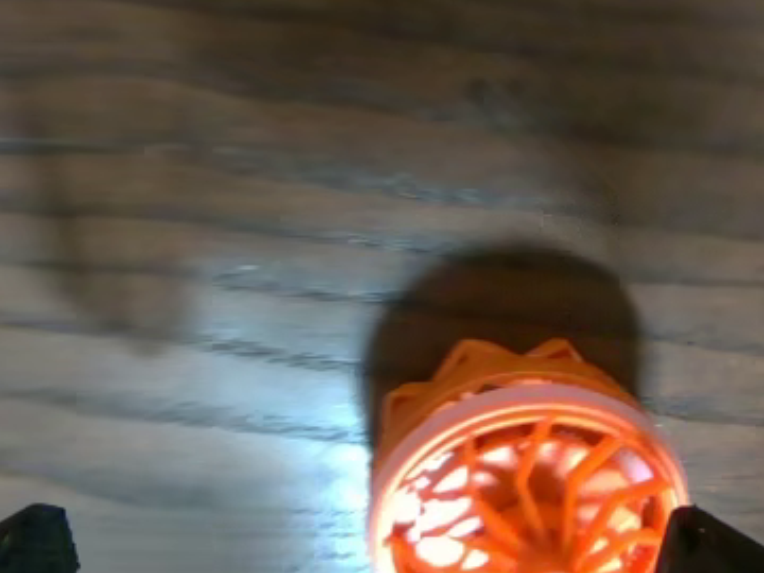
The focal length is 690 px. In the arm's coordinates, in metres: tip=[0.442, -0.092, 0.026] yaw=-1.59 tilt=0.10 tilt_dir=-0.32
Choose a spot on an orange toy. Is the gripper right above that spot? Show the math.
Orange toy: at (529, 491)
Spot straight below the gripper: (343, 417)
Error right in the picture ≈ 0.028 m
Error up in the picture ≈ 0.002 m
Picture right, in the arm's axes = (cos(yaw), sin(yaw)) = (cos(-1.59), sin(-1.59)) = (-0.019, -1.000)
Picture up, in the arm's axes = (-sin(yaw), cos(yaw)) = (1.000, -0.019)
Move = error right × picture right + error up × picture up = 0.028 × (-0.019, -1.000) + 0.002 × (1.000, -0.019) = (0.001, -0.028) m
New position = tip + move = (0.442, -0.092) + (0.001, -0.028) = (0.443, -0.120) m
Distance to move = √(0.001² + (-0.028)²) = 0.028 m
Lined up (within 0.02 m)? 0.028 ≥ 0.02, so no
